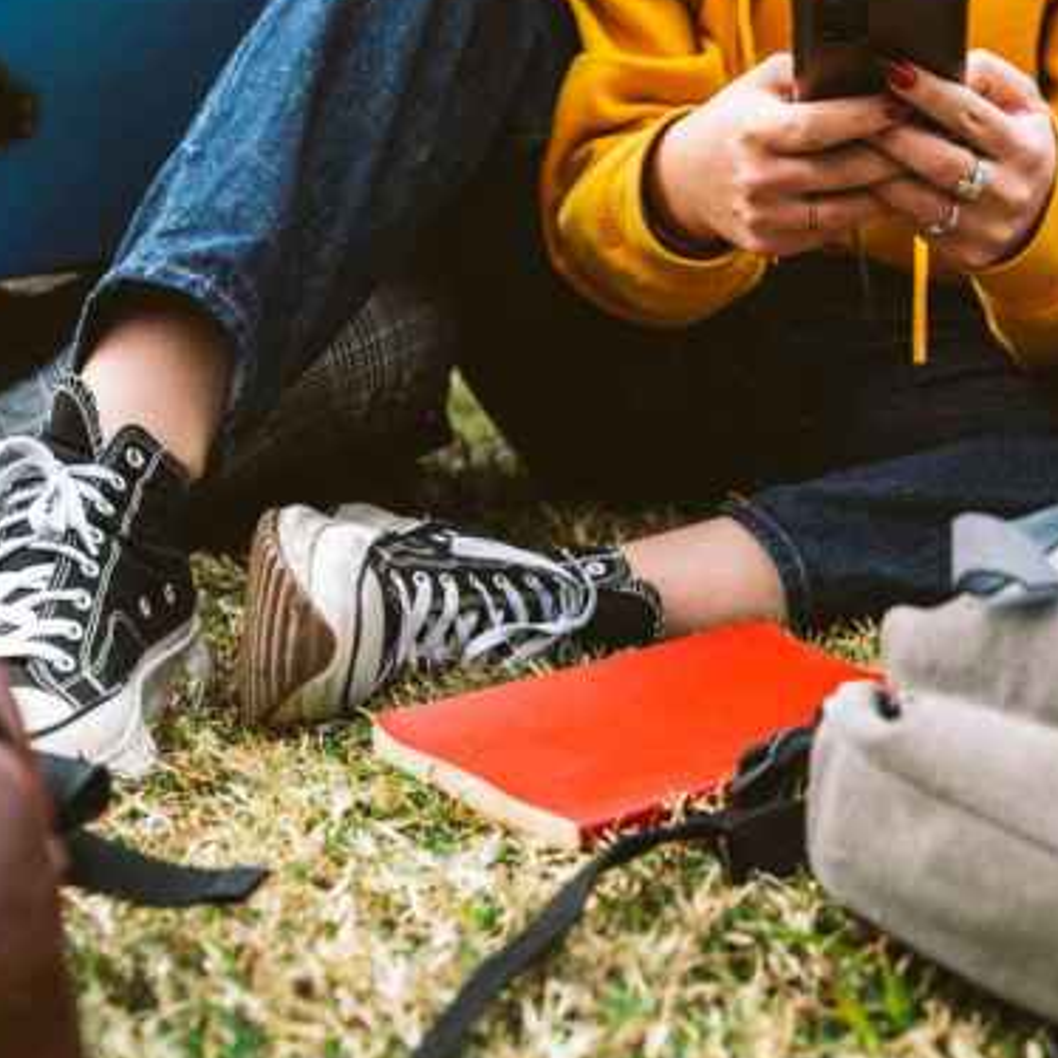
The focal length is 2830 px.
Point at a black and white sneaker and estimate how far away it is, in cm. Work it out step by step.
Pixel: (80, 584)
Opposite edges: (55, 391), (117, 773)
Size in pixels = sqrt((117 - 55)^2 + (773 - 391)^2) = 387 px
Physical size: about 17.6 cm
Depth = focal length * physical size / size in pixels = 2830 * 17.6 / 387 = 128.7 cm
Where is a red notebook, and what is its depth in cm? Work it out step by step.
Pixel: (615, 731)
Opposite edges: (405, 770), (875, 671)
Size in pixels = sqrt((875 - 405)^2 + (770 - 671)^2) = 480 px
Physical size: about 21.6 cm
Depth = focal length * physical size / size in pixels = 2830 * 21.6 / 480 = 127.4 cm
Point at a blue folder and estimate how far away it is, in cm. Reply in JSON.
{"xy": [94, 43], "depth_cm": 141.4}
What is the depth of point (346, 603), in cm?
135.0
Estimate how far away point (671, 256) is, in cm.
143.6
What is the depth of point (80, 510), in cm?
128.9
